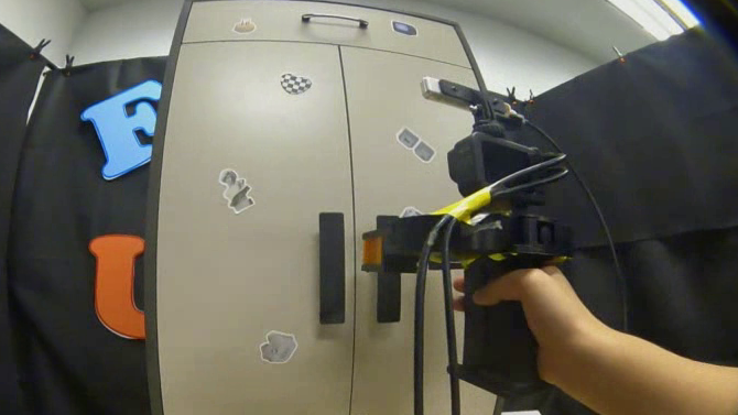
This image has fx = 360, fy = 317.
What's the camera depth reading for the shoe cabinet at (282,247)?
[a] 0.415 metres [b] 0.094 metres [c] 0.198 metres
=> a
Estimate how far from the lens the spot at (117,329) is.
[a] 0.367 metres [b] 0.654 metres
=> b
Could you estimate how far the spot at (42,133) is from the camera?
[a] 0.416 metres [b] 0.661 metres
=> b
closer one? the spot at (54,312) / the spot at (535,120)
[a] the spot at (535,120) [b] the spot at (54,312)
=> b
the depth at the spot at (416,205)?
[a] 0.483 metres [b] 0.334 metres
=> a
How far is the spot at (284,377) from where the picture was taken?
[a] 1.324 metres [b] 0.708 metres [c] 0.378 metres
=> c
